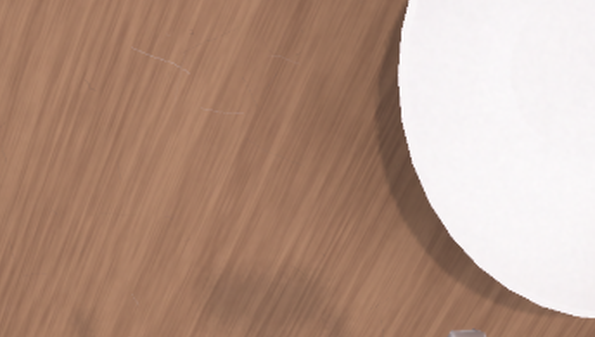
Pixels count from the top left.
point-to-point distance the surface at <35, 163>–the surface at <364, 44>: 17 cm.
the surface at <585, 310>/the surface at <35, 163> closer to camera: The surface at <585, 310>.
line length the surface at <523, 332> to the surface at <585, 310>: 7 cm.
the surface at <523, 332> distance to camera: 35 cm.
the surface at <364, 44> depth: 32 cm.
